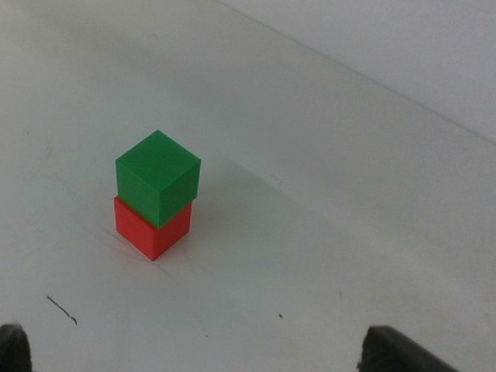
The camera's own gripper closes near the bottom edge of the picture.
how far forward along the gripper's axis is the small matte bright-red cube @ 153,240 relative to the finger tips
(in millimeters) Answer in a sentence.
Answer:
The forward distance from the fingertips along the gripper's axis to the small matte bright-red cube @ 153,240 is 344 millimeters.
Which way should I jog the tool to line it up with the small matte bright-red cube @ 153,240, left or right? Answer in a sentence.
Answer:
Aligning the TCP with the small matte bright-red cube @ 153,240 requires a shift to the left.
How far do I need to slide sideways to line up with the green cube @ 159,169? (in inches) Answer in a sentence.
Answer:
The left/right displacement of the green cube @ 159,169 relative to the tool tip is 0.6 inches to the left.
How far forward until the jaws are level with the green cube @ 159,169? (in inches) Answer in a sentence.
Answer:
In the pointing direction, the distance still to close between the jaws and the green cube @ 159,169 is 12.6 inches.
